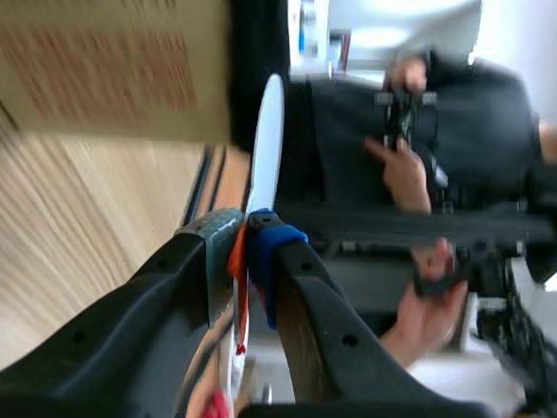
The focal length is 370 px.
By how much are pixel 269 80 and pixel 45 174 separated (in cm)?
12.4

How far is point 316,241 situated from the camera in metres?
0.789

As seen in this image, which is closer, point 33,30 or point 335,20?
point 33,30

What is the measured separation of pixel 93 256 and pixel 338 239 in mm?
604

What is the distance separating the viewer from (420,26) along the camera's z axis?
240.3 centimetres

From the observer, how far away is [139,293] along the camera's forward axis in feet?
0.233

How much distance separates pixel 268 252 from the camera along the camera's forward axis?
9.4 centimetres

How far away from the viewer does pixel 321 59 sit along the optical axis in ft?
7.306

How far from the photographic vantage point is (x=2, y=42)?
0.410ft

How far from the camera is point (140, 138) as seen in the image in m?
0.153

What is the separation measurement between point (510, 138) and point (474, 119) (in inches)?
3.72

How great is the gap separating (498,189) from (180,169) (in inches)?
30.48

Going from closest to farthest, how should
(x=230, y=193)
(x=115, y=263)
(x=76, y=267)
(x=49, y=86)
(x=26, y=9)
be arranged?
(x=26, y=9), (x=49, y=86), (x=76, y=267), (x=115, y=263), (x=230, y=193)

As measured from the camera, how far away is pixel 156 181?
309mm

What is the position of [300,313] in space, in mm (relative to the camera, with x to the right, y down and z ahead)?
(4, 21, 74)

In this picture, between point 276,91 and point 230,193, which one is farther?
point 230,193

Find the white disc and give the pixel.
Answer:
(267,142)

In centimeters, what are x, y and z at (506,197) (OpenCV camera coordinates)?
(52.4, -2.7, 84.2)
